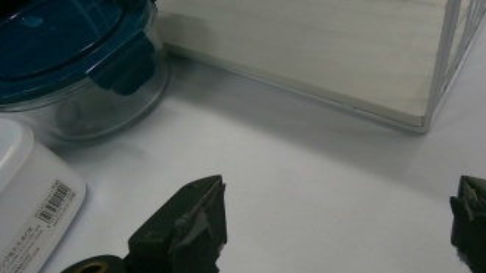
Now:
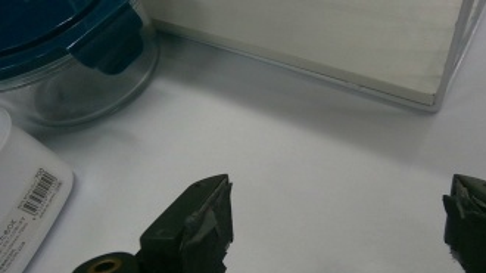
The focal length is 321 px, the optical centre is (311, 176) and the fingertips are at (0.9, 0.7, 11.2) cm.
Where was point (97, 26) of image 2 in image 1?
[114, 52]
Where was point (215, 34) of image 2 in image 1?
[222, 58]
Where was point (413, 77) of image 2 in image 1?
[402, 100]
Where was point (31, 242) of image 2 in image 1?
[45, 248]
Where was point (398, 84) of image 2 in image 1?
[388, 107]
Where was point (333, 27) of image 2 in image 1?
[331, 52]
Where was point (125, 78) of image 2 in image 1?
[137, 98]
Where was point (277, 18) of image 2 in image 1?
[280, 43]
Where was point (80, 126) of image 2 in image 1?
[94, 141]
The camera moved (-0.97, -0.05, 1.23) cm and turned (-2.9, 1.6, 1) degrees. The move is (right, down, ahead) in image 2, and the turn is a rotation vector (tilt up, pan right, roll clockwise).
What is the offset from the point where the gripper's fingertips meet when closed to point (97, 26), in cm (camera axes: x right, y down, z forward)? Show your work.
In image 1: (114, 52)
Lens distortion: small
Without the rotation = (114, 52) rotated by (2.9, -1.6, -1) degrees = (95, 34)
Disparity in y = 34 − 26 = 8 px, too small to triangulate
Depth ≈ 19.3 cm
Right of the camera ≈ -13.0 cm
Down from the camera ≈ -9.1 cm
Offset = (right, down, depth) − fingertips = (-13.0, -9.1, 19.3) − (0.9, 0.7, 11.2) = (-13.9, -9.8, 8.1) cm
If I closed now, would that point be between the fingertips? no
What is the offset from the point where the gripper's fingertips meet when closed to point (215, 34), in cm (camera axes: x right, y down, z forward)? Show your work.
In image 1: (222, 58)
Lens distortion: small
Without the rotation = (222, 58) rotated by (2.9, -1.6, -1) degrees = (208, 40)
Disparity in x = 208 − 215 = -7 px, too small to triangulate
Depth ≈ 26.0 cm
Right of the camera = (x − centre x) × depth ÷ focal length = (215 − 311) × 26.0 ÷ 321 = -7.8 cm
Down from the camera = (y − centre y) × depth ÷ focal length = (34 − 176) × 26.0 ÷ 321 = -11.5 cm
Offset = (right, down, depth) − fingertips = (-7.8, -11.5, 26.0) − (0.9, 0.7, 11.2) = (-8.7, -12.2, 14.8) cm
If I closed now, would that point be between the fingertips? no
